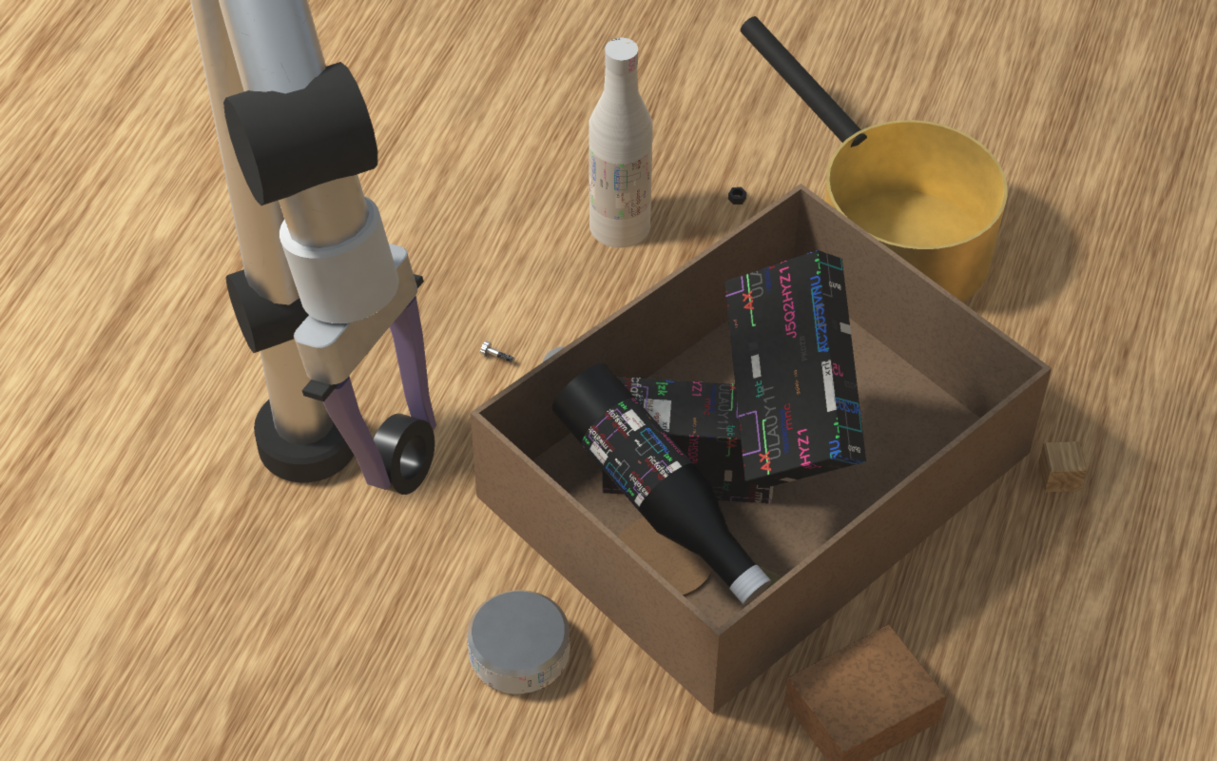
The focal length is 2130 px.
<question>Report the point-to-point distance between the bottle at (620, 152) and the box at (794, 370).</question>
<answer>My estimate is 0.33 m.</answer>
<question>The pot at (906, 182) is less than 3 m from camera, true?</question>
<answer>yes</answer>
<question>Need the closer of pixel (334, 371) and pixel (847, 565) to the camera.</question>
<answer>I'd say pixel (334, 371).</answer>
<question>Okay, the bottle at (620, 152) versus pixel (1091, 12): which one's closer to the camera?</question>
<answer>The bottle at (620, 152) is the nearer one.</answer>
<question>I need the actual distance from the pot at (906, 182) to pixel (262, 146), not the on-screen one.</question>
<answer>Looks like 0.99 m.</answer>
<question>Can you tell if the box at (794, 370) is more than 3 m away from the camera?</question>
<answer>no</answer>
